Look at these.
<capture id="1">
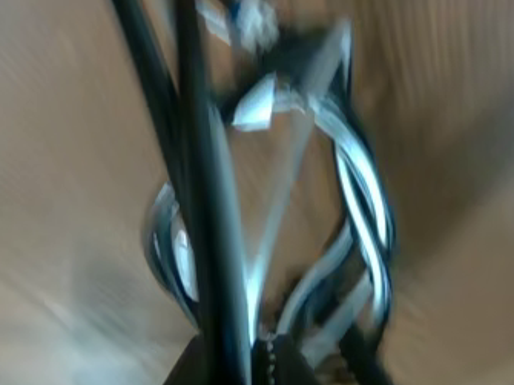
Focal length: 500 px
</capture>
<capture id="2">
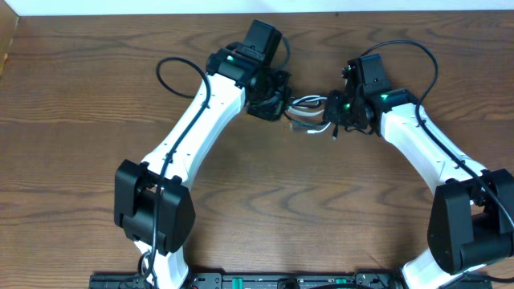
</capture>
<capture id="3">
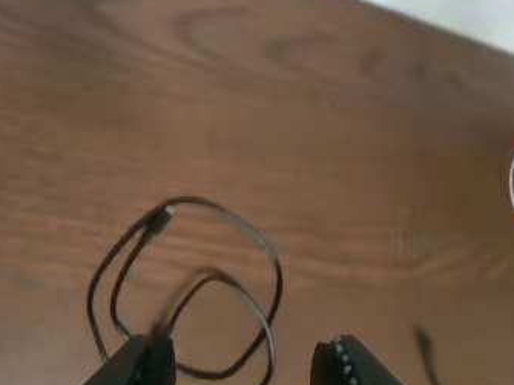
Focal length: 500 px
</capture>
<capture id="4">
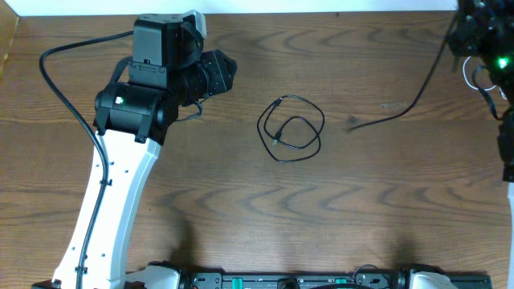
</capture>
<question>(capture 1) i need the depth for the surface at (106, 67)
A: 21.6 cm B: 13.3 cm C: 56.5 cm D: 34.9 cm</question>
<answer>A</answer>
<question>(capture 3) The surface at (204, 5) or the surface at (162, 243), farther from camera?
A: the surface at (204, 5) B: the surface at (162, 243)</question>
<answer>A</answer>
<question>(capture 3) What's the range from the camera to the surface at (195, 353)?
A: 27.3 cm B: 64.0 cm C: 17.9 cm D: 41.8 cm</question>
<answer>D</answer>
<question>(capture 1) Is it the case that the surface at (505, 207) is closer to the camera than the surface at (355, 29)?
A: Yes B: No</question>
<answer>B</answer>
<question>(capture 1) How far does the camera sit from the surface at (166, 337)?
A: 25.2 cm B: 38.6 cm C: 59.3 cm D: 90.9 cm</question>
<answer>B</answer>
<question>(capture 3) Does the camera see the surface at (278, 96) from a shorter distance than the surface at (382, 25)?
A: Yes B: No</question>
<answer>A</answer>
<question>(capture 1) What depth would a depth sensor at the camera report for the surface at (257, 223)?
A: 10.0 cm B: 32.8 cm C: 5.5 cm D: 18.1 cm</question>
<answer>B</answer>
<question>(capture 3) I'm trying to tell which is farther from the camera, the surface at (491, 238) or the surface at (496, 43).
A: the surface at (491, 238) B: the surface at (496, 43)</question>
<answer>B</answer>
